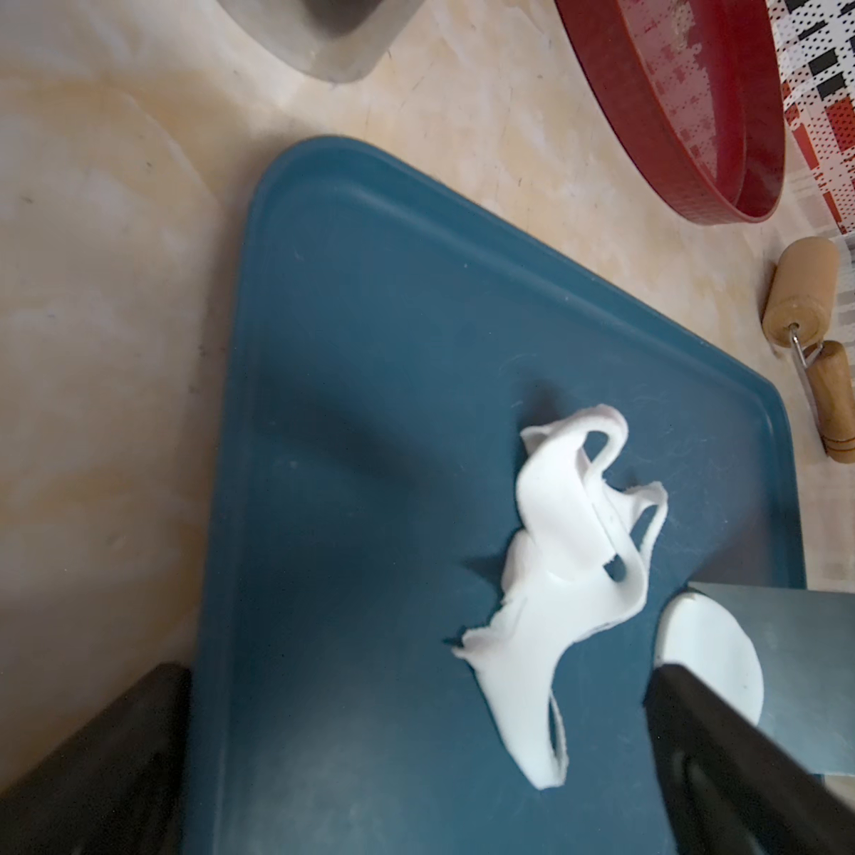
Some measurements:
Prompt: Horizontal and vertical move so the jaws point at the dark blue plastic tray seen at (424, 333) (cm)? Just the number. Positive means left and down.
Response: (-0.3, -4.6)

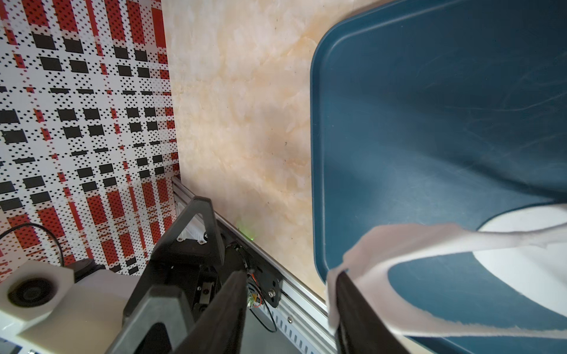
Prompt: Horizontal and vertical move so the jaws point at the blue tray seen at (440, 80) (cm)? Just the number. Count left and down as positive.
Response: (-11.0, -8.1)

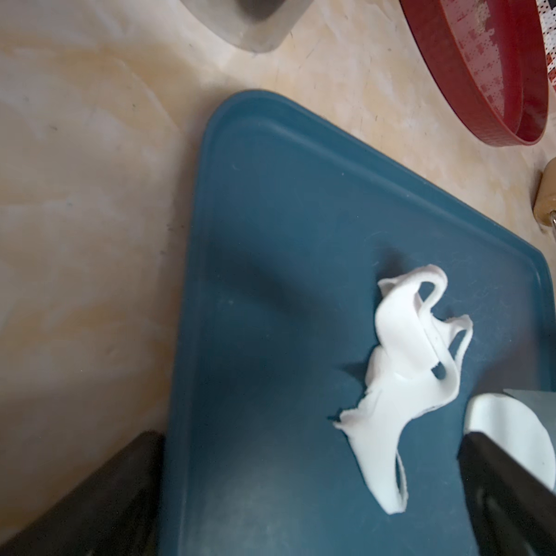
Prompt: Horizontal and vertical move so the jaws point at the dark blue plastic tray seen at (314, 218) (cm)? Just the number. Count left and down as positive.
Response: (-0.3, -4.5)

